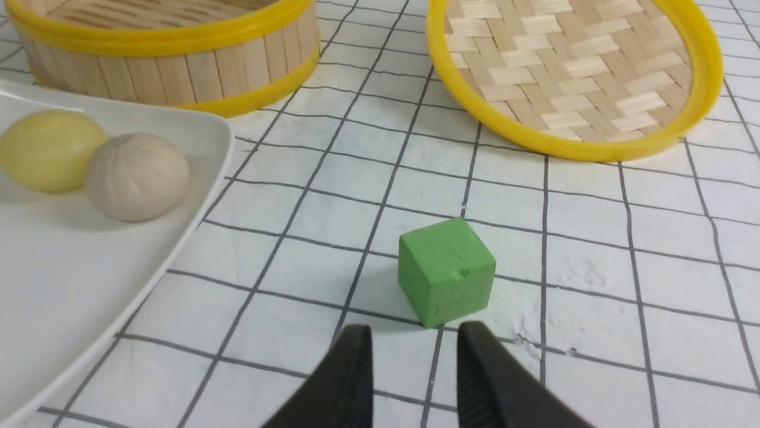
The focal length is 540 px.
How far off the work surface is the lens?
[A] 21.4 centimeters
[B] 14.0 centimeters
[A] 21.4 centimeters
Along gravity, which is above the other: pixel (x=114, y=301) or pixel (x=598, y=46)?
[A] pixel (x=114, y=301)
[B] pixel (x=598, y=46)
[B] pixel (x=598, y=46)
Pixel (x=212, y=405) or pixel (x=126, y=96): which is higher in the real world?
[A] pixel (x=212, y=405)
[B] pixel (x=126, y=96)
[B] pixel (x=126, y=96)
